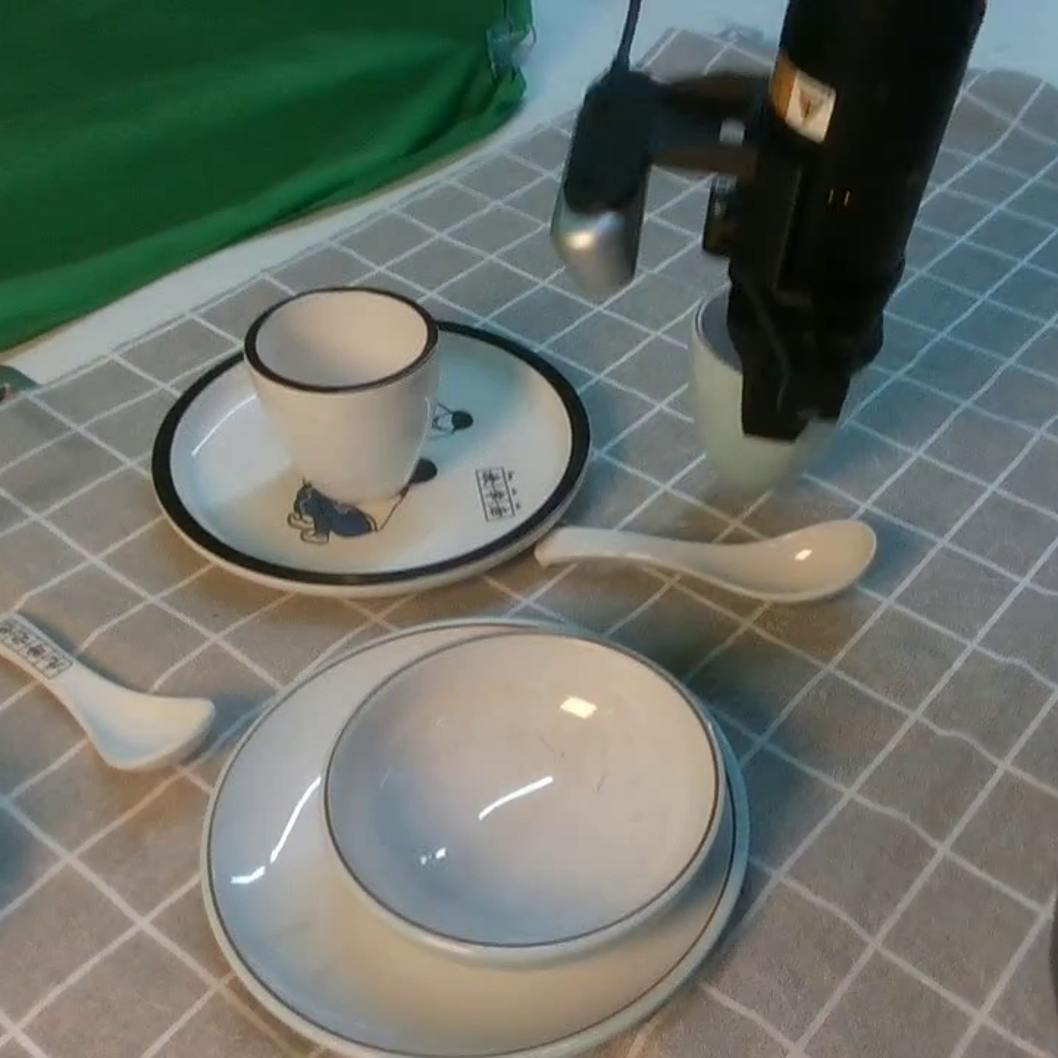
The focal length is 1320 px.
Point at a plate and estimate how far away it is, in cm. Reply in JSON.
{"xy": [312, 545], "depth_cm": 56.4}
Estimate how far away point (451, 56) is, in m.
0.83
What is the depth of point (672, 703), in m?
0.46
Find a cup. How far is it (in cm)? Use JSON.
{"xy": [337, 347], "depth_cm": 56.3}
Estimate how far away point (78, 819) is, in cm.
46.7
